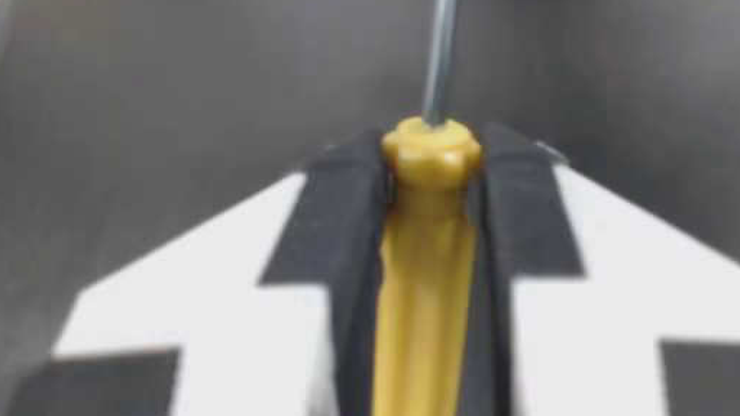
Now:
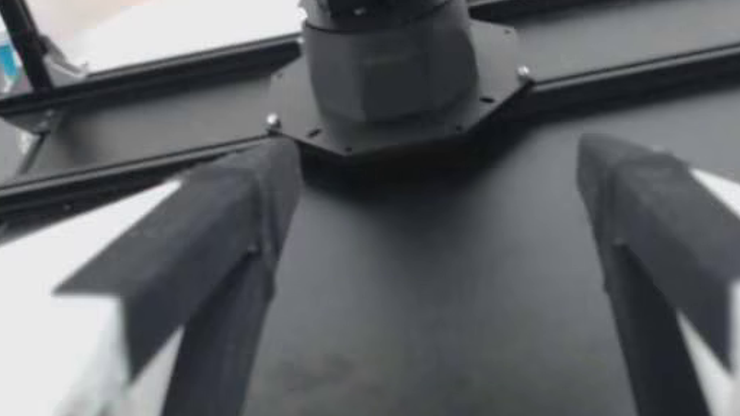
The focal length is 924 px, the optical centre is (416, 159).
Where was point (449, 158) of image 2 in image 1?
out of view
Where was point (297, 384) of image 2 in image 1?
[391, 94]
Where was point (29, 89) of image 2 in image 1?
out of view
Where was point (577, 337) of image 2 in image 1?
[731, 35]
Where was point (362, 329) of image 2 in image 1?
[465, 29]
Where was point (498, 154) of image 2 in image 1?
out of view
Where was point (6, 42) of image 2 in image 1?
out of view
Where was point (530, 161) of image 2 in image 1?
out of view
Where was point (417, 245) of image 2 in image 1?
out of view
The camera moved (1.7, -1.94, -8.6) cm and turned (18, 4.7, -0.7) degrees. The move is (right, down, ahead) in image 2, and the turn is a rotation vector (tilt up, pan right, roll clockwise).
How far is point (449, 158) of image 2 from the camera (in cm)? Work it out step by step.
Match in image 1: out of view, so can't triangulate
Depth ≈ 65.6 cm
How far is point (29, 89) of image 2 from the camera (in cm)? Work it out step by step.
Match in image 1: out of view, so can't triangulate
Depth ≈ 83.6 cm
